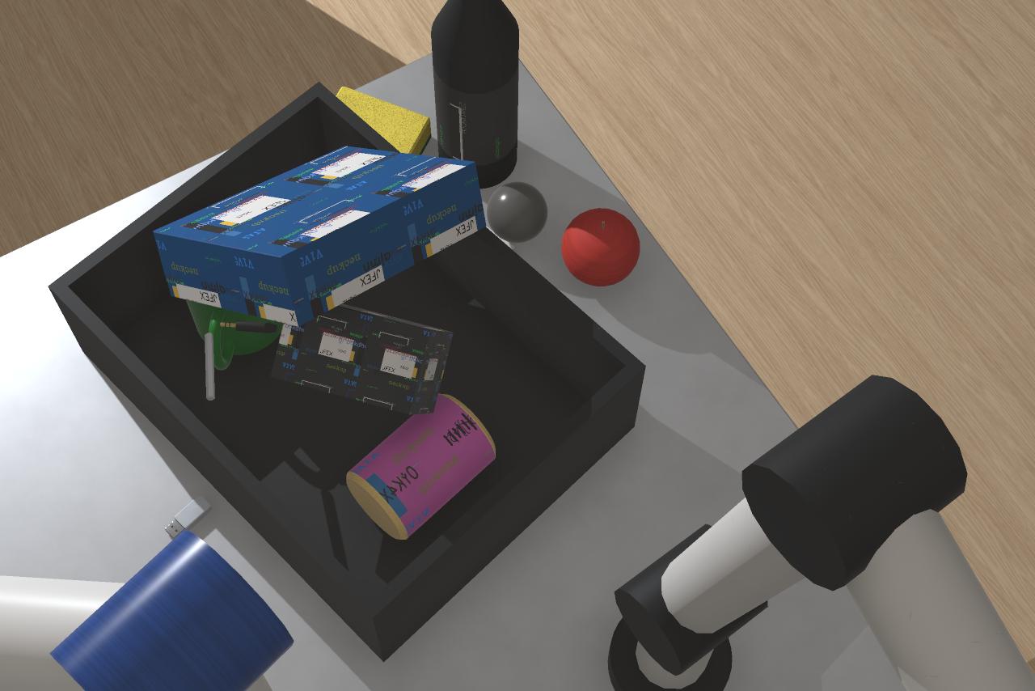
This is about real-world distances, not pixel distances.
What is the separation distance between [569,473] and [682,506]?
0.11 metres

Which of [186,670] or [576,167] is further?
[576,167]

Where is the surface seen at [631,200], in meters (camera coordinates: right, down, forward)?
(0.163, -0.208, 2.182)

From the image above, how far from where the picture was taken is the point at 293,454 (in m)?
1.32

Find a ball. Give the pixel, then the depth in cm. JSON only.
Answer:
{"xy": [517, 212], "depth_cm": 138.2}

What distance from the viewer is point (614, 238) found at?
4.455 feet

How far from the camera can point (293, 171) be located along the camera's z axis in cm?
130.5

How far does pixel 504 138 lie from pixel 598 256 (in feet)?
0.48

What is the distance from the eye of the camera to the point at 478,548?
4.024ft

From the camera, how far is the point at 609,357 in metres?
1.25

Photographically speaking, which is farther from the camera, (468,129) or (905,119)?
(905,119)

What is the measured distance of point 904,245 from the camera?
215.1cm

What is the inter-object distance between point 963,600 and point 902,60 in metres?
1.71

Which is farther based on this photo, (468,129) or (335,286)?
(468,129)

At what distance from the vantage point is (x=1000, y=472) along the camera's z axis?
6.539 ft

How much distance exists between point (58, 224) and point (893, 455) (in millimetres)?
1667

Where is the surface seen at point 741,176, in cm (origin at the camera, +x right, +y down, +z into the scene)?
(32.5, -24.4, 220.2)

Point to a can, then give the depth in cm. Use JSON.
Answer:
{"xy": [421, 467], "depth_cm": 124.2}

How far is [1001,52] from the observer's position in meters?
2.31
